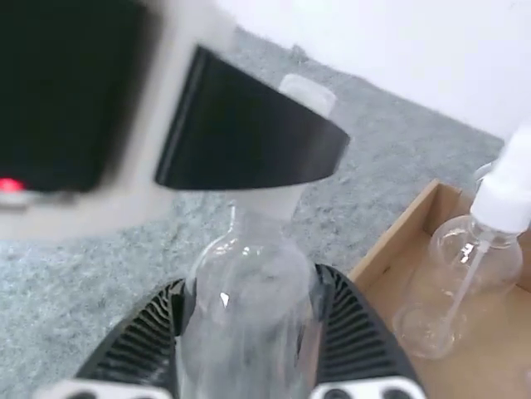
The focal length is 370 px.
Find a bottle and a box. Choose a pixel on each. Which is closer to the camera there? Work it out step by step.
Bottle: at (247, 344), depth ≈ 11.4 cm
Box: at (487, 365), depth ≈ 28.6 cm
Compare the depths: 11.4 < 28.6
Closer to the camera: bottle
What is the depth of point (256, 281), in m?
0.115
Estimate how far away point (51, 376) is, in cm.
24.8
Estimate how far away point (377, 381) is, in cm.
7.6
